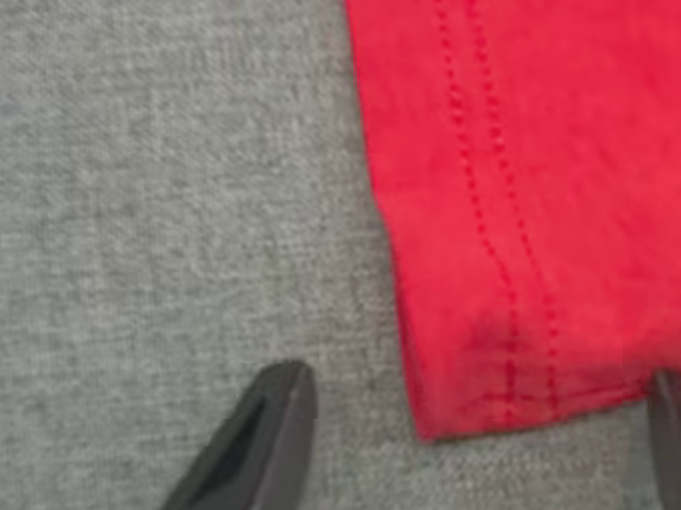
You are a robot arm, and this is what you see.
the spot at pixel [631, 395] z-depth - 0.09 meters
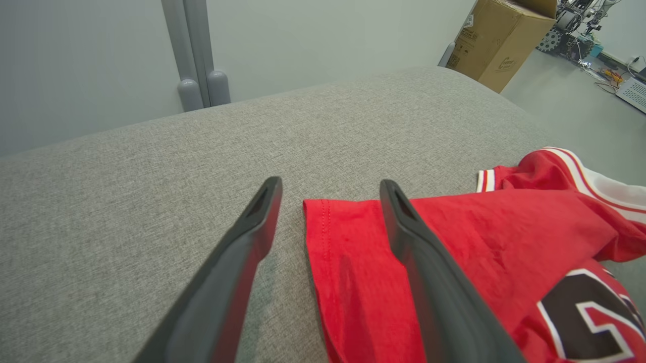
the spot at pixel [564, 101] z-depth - 1.54 meters
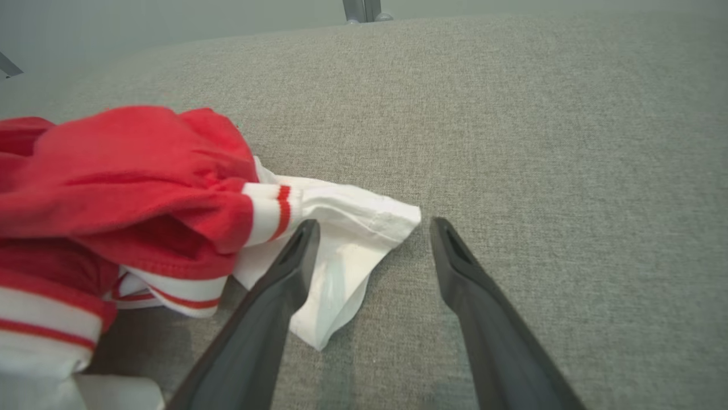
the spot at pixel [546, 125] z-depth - 0.17 meters
